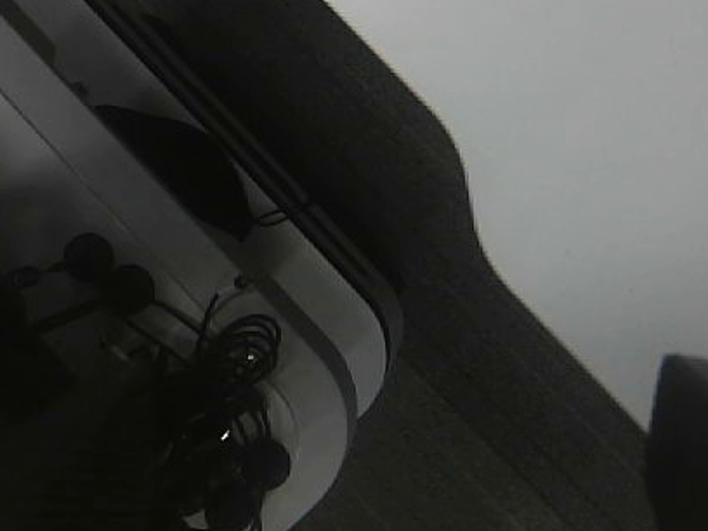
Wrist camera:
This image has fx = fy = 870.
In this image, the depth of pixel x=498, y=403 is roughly 1083 mm.
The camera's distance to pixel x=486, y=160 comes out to 307 mm.
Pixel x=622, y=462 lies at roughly 1073 mm from the camera.
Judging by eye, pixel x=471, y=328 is 1068 mm from the camera.
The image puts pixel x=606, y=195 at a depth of 302 mm.
